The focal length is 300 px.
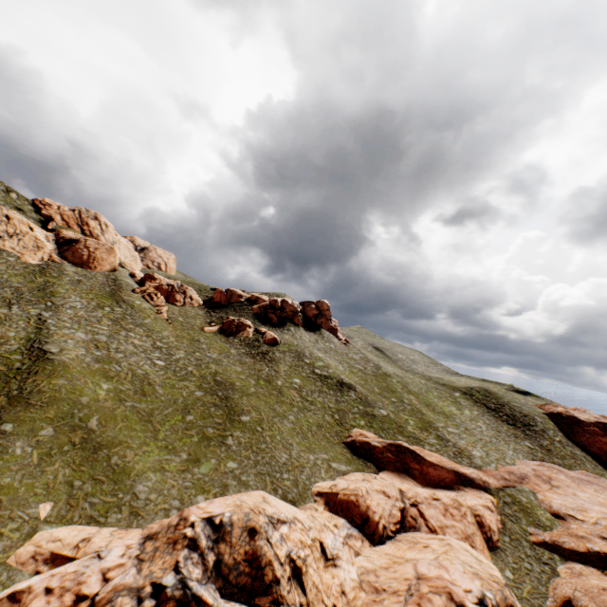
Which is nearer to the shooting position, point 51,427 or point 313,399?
point 51,427

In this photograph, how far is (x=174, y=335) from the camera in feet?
167

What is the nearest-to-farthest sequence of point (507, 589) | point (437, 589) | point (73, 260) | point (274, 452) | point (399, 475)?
point (437, 589), point (507, 589), point (274, 452), point (399, 475), point (73, 260)

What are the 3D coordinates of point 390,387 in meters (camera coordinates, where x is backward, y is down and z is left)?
(-58.72, 16.24, -16.79)

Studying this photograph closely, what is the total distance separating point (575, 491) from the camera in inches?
1576

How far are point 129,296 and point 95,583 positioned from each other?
4585cm

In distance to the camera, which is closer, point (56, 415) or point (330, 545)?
point (330, 545)

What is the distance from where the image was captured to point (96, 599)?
45.1 ft

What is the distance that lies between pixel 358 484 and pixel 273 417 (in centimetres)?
1300

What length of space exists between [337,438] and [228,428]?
14508 mm

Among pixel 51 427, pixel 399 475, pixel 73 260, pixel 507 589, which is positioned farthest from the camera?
pixel 73 260

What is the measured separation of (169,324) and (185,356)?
10.2 meters

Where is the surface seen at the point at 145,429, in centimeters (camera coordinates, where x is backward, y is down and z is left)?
(-2991, 1238, 1556)

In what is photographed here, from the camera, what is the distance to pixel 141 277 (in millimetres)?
63938

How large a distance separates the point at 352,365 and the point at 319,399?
17.9 m

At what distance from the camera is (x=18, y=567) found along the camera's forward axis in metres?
17.3

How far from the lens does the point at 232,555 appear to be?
54.8ft

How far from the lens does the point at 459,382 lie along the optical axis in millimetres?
75438

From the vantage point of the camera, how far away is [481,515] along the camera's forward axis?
30875mm

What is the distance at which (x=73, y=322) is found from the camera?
1575 inches

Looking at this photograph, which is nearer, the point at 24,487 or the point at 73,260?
the point at 24,487

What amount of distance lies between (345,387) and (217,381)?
21534 mm

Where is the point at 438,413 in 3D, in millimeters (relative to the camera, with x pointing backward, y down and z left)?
(-54094, 19524, -24089)
